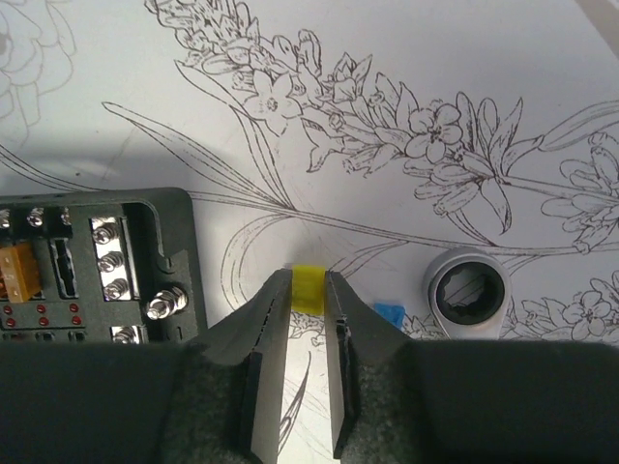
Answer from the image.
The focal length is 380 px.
Measured from the fingertips, the yellow fuse at (17, 263) is 9.6 centimetres away.
Measured from the fingertips, the small blue fuse at (394, 313) is 4.2 centimetres away.
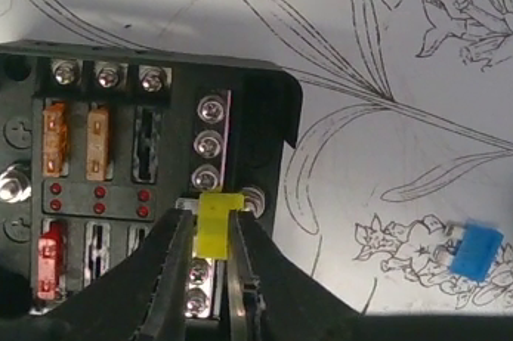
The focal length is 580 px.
Measured from the fingertips, the fuse box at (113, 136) is 3.5 centimetres away.
Measured from the fingertips, the yellow fuse at (215, 210) is 1.6 centimetres away.
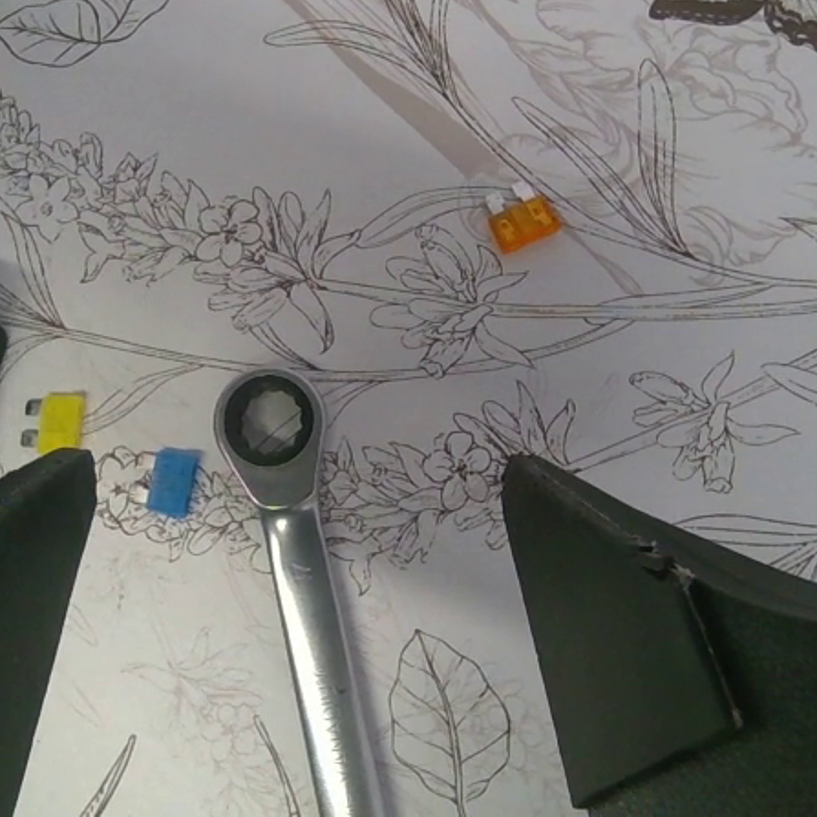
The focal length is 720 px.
Measured from the fingertips, the blue fuse at (176, 465) is 7.4 centimetres away.
Measured from the fingertips, the small yellow fuse at (61, 410) is 10.2 centimetres away.
